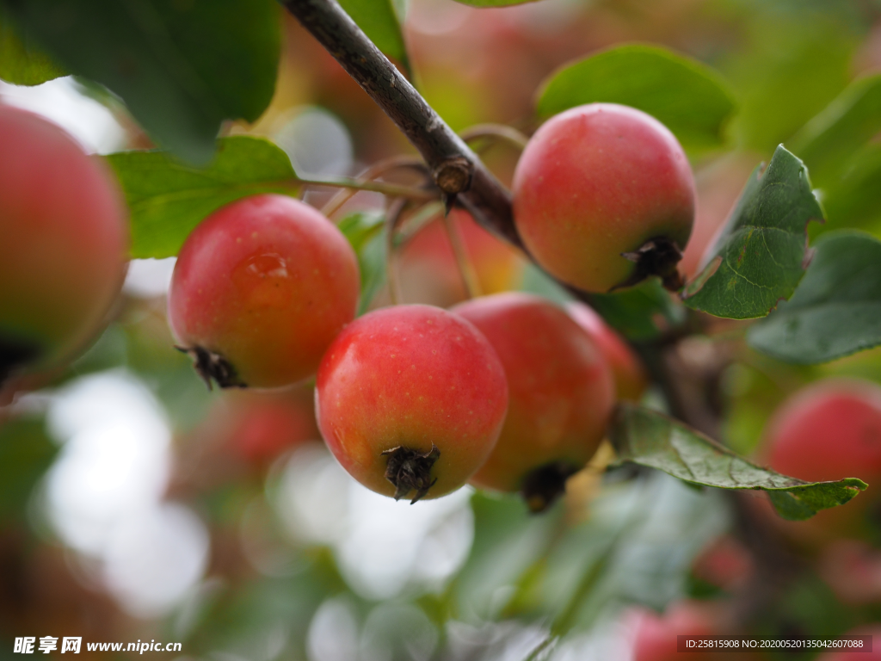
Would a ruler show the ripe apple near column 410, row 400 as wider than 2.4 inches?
No.
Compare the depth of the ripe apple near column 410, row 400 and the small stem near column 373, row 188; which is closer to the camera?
The ripe apple.
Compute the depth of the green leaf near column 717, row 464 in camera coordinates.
5.0 inches.
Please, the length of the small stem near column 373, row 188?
0.9 inches.
